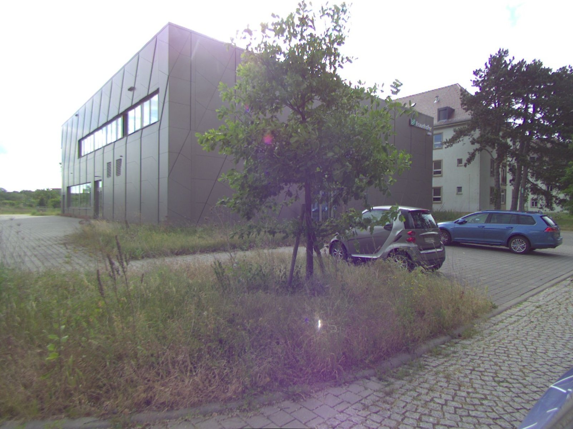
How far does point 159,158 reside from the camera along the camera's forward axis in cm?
1812

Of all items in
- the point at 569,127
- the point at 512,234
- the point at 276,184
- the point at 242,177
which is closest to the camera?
the point at 242,177

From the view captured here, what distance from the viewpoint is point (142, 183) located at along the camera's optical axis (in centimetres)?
1993

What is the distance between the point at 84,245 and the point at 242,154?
8.03 metres

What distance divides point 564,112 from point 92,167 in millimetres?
43598

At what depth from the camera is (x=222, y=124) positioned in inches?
192

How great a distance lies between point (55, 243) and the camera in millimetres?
11639

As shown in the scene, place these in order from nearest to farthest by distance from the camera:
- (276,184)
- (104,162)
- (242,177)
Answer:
1. (242,177)
2. (276,184)
3. (104,162)

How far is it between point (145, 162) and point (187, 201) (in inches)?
149

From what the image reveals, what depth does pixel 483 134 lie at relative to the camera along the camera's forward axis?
118ft

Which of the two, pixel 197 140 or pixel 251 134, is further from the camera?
pixel 197 140

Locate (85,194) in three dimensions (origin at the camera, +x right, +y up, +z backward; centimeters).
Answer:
(-1801, 173, -3117)

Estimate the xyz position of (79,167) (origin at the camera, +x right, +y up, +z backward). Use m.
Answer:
(-19.35, 4.22, -32.48)

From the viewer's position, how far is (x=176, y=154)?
58.1ft

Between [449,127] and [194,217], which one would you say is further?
[449,127]

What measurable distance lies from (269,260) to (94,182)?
25.6 m

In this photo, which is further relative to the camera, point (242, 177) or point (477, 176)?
point (477, 176)

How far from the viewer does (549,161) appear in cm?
3723

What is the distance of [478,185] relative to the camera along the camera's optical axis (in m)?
43.8

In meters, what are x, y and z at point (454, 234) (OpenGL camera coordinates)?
(6.62, -0.76, -14.29)

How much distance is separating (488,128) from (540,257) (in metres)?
31.2

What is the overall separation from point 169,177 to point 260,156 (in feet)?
43.9

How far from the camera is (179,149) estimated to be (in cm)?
1777
